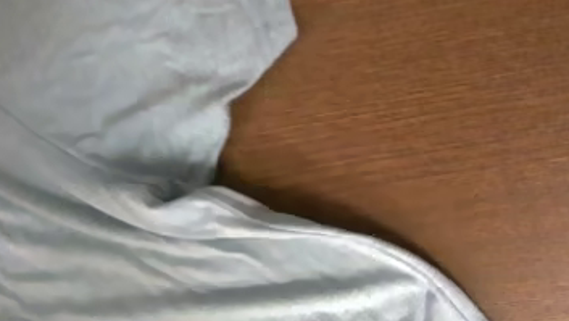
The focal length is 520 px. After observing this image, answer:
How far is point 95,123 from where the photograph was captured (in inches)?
12.75

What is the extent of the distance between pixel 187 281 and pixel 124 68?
5.01 inches

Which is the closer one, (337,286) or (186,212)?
(337,286)

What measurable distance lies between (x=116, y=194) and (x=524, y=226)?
0.757ft

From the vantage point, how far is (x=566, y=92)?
243mm

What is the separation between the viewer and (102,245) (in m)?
0.331

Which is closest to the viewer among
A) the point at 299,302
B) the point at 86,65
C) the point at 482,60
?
the point at 482,60

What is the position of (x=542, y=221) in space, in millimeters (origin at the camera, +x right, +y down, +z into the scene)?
(133, 32, 253)

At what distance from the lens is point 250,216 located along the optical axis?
300 millimetres

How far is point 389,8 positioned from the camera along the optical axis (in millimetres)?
266

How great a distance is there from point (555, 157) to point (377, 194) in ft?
0.307

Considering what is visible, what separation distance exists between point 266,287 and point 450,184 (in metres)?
0.119

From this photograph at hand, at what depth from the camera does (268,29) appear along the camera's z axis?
0.286m

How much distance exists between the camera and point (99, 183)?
327 mm

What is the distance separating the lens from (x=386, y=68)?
26.9cm

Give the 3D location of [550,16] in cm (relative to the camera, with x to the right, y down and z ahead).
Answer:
(13.1, -7.1, 24.1)

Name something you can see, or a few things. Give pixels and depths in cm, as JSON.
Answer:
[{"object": "shirt", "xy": [66, 165], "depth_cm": 33.3}]

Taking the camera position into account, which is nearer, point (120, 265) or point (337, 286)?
point (337, 286)
